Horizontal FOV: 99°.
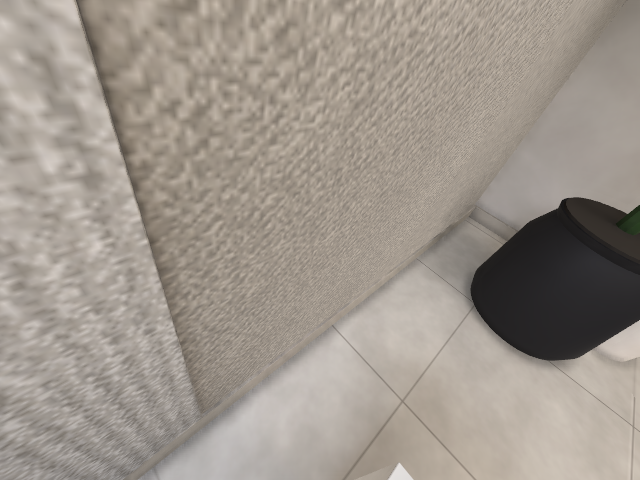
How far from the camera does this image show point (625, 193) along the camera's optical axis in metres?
1.23

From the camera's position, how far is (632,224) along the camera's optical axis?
86.2cm

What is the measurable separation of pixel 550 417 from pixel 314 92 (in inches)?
49.30

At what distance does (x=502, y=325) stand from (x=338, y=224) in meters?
0.99

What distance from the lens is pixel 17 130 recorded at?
132mm

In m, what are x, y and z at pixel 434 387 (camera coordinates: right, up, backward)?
(0.378, -0.486, -0.904)

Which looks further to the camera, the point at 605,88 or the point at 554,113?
the point at 554,113

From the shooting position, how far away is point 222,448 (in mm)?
681

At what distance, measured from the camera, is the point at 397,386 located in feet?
2.89

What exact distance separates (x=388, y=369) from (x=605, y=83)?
4.875 ft

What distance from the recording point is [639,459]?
34.51 inches

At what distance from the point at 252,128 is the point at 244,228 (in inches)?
4.33

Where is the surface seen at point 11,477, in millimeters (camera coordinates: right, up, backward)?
(-318, -245, -282)

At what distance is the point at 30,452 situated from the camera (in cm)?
27.8

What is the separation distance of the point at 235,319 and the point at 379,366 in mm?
672

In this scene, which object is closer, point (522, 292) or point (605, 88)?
point (522, 292)

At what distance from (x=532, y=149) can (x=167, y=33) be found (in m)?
1.76

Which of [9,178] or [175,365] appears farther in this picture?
[175,365]

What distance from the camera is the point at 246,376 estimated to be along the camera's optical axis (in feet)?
2.03

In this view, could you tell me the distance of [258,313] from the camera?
455mm

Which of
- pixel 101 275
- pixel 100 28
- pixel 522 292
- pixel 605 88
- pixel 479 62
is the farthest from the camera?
pixel 605 88

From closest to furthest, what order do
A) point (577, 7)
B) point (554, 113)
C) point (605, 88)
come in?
1. point (577, 7)
2. point (605, 88)
3. point (554, 113)

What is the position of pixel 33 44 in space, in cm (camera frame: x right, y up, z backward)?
(-12.4, 8.5, -11.9)
